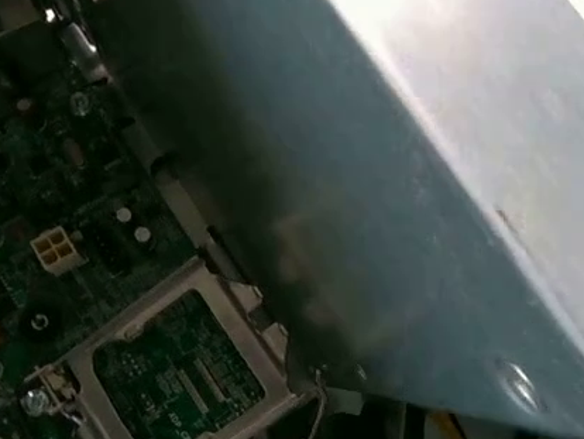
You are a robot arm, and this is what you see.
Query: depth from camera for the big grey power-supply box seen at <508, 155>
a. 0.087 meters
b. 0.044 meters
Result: b
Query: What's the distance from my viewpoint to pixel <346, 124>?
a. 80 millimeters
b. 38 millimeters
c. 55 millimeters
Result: c
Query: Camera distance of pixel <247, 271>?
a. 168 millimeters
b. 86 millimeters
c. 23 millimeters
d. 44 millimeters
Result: a
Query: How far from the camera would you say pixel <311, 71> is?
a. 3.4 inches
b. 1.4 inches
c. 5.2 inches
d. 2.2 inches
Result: d
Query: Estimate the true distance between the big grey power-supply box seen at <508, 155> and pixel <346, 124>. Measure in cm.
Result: 1.7 centimeters
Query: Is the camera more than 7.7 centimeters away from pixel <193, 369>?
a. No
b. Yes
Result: b
